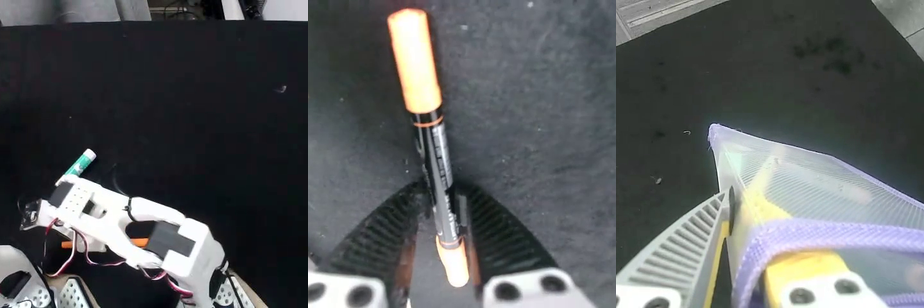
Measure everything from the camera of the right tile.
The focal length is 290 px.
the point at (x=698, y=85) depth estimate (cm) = 35
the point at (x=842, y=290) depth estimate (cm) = 8
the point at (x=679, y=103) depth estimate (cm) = 34
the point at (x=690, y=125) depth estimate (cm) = 34
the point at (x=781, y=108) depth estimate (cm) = 36
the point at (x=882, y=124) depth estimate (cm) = 37
